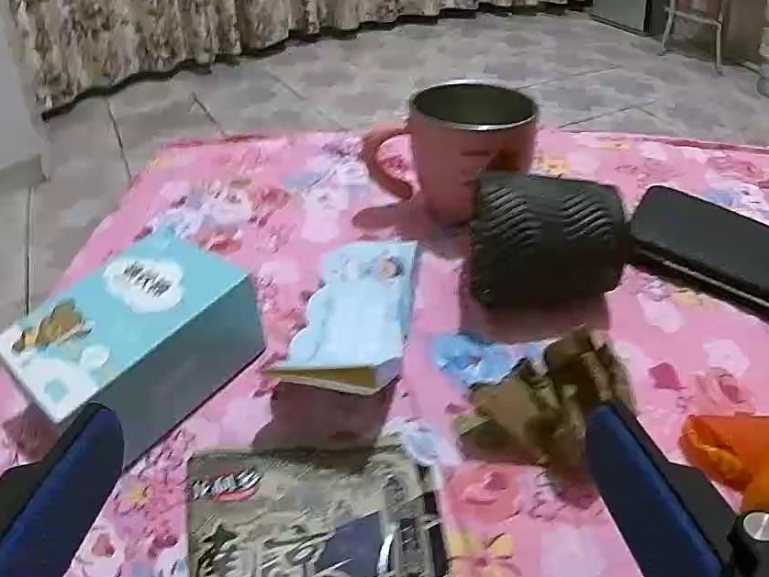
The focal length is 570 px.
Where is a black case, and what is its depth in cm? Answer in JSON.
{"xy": [746, 263], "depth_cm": 27.0}
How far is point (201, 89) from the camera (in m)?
1.97
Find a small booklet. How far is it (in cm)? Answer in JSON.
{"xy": [351, 318], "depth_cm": 28.0}
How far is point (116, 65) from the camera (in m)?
1.99
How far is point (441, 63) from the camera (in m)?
2.03
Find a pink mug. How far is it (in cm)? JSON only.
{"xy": [471, 153], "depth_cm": 30.2}
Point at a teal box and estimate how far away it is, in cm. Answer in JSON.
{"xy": [131, 337], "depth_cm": 21.5}
